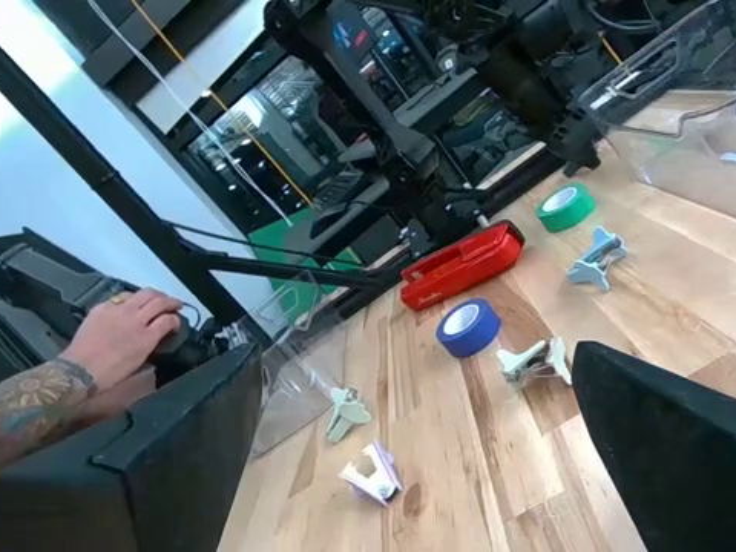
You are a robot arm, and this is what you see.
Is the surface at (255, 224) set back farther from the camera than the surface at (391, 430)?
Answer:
yes
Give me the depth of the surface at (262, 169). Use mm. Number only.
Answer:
3634
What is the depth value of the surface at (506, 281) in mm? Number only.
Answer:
551
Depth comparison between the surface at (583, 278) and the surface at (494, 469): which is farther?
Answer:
surface at (583, 278)
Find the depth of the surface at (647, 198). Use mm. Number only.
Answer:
487
